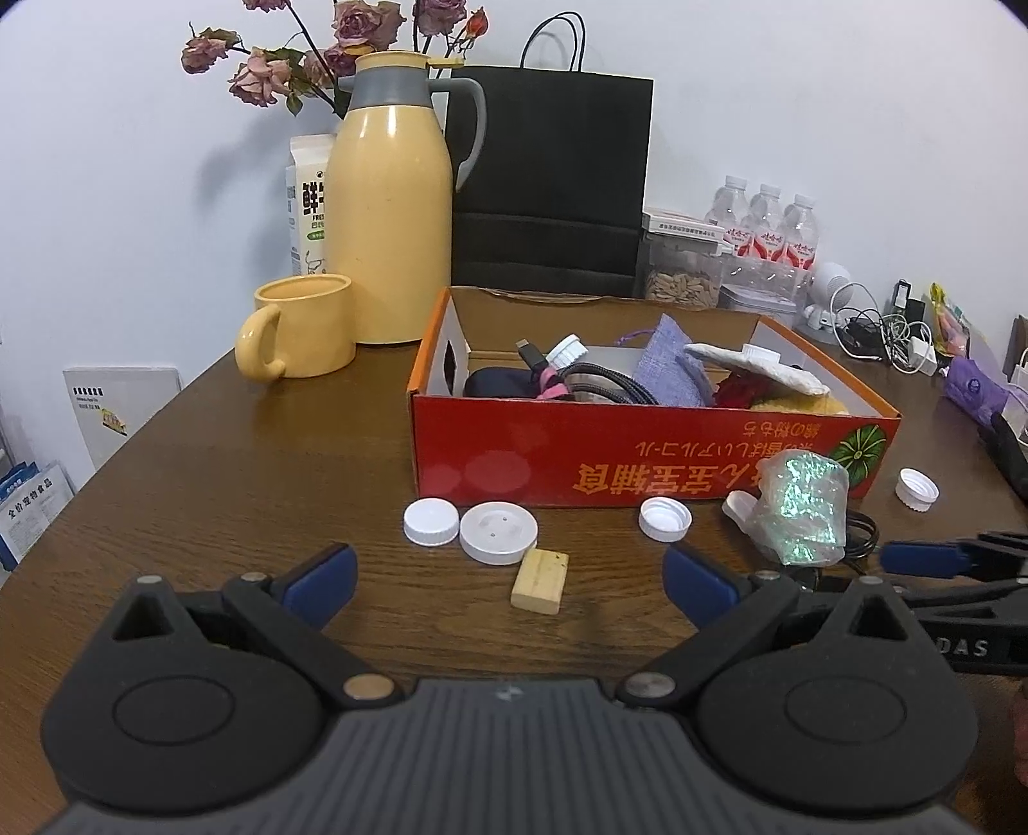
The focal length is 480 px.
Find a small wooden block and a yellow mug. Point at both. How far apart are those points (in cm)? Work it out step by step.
Small wooden block: pixel (540, 581), depth ≈ 21.0 cm
Yellow mug: pixel (302, 334), depth ≈ 38.8 cm
Difference across the image ≈ 24.8 cm
Depth difference = 38.8 - 21.0 = 17.8 cm
Distance = √(difference across the image² + depth difference²) = √(24.8² + 17.8²) = 30.5 cm
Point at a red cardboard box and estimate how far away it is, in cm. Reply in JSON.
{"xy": [642, 462], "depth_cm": 25.6}
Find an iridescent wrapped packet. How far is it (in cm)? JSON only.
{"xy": [803, 507], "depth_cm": 20.9}
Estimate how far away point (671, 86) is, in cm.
54.4
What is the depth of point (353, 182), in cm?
40.1
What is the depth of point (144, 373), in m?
0.779
